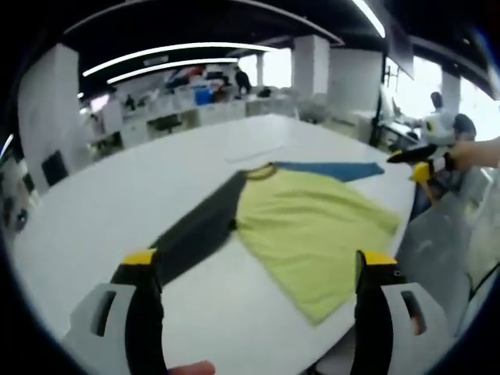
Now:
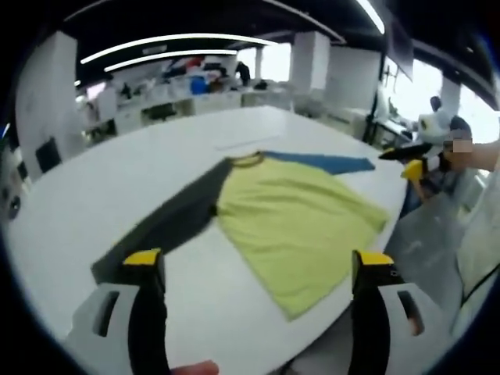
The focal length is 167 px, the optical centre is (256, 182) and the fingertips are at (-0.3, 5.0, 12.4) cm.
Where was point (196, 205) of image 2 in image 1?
[216, 219]
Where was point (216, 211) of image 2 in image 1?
[236, 225]
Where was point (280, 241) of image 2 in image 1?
[300, 252]
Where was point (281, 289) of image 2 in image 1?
[305, 297]
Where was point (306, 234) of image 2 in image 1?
[324, 243]
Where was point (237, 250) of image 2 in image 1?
[260, 264]
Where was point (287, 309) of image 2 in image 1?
[311, 315]
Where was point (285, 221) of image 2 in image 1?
[304, 232]
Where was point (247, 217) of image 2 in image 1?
[266, 230]
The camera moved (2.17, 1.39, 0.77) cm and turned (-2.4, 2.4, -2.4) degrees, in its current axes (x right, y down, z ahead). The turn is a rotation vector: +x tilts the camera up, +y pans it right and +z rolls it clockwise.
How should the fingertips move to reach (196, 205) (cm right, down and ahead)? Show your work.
Same point in image 1: (216, 219)
Lens distortion: too large to triangulate
Depth ~ 34.2 cm
Right of the camera ~ -13.1 cm
Down from the camera ~ 4.9 cm
From the fingertips = (right, down, depth) - fingertips = (-13.1, 4.9, 34.2) - (-0.3, 5.0, 12.4) = (-12.8, -0.1, 21.8) cm
Between the fingers? no
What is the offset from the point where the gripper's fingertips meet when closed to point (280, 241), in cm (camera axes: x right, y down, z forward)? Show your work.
Same point in image 1: (300, 252)
Lens distortion: small
Corrected for the turn = (300, 252) rotated by (2.4, -2.4, 2.4) degrees = (289, 245)
Shift in x = 289 - 280 = 9 px, too small to triangulate
Depth ~ 28.4 cm
Right of the camera ~ 4.1 cm
Down from the camera ~ 10.5 cm
From the fingertips = (right, down, depth) - fingertips = (4.1, 10.5, 28.4) - (-0.3, 5.0, 12.4) = (4.4, 5.5, 16.0) cm
Between the fingers? no
